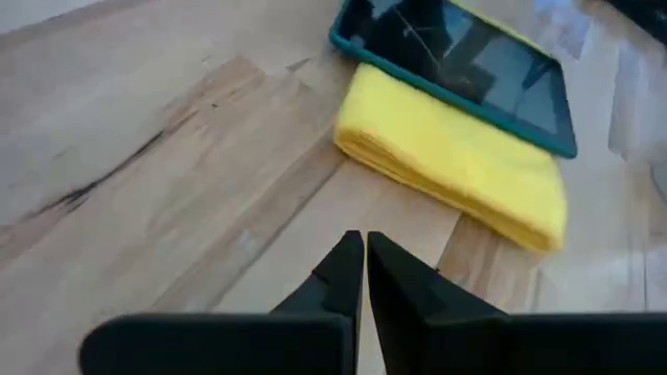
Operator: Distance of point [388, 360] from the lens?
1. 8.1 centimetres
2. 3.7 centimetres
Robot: 1.
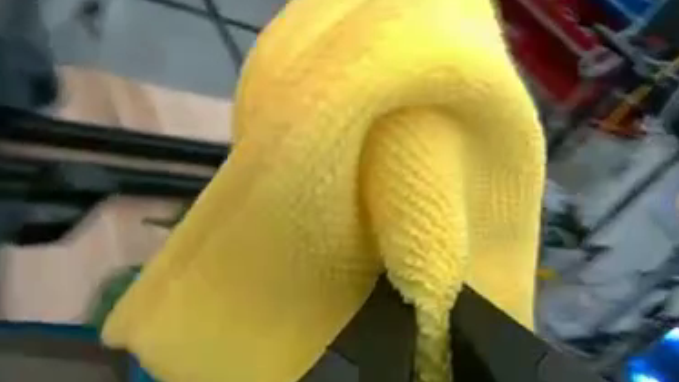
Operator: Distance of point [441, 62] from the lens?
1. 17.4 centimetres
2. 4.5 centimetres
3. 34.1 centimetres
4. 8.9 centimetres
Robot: 4.
